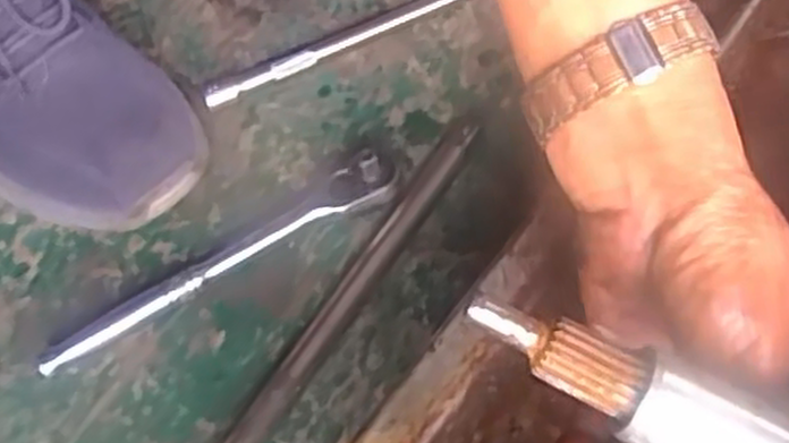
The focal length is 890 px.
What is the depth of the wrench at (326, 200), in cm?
43.8
